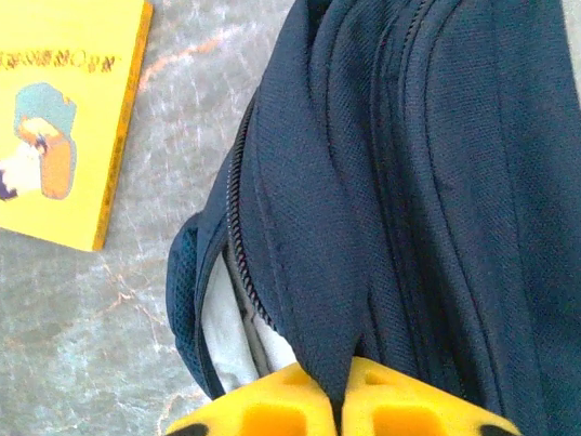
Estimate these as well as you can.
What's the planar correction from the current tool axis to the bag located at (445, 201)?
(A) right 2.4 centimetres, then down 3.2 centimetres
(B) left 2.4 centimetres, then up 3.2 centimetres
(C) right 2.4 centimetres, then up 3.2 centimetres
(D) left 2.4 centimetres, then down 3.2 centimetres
C
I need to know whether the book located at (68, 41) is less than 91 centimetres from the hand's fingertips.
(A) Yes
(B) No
A
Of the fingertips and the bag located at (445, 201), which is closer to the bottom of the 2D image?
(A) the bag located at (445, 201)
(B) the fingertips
B
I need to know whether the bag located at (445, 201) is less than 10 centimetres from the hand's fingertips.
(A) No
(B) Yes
B
